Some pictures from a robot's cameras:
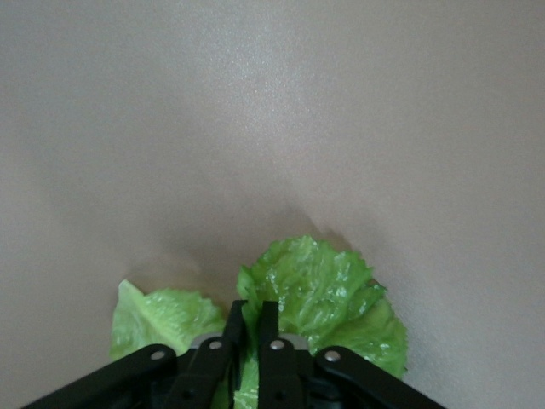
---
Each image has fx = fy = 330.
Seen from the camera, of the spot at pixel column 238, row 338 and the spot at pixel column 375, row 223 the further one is the spot at pixel column 375, row 223.
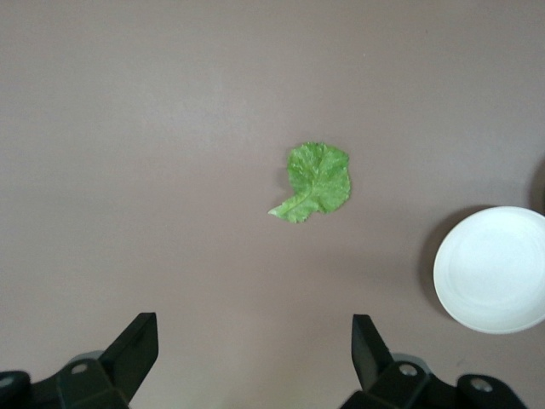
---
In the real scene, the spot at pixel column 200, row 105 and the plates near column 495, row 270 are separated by 606 mm, point to point.
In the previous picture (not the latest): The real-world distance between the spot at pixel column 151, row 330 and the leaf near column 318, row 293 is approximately 95 mm.
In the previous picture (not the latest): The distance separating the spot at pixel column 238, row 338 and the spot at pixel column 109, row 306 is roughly 100 mm.
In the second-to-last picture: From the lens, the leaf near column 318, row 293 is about 165 mm away.
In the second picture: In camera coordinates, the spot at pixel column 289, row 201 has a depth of 602 mm.
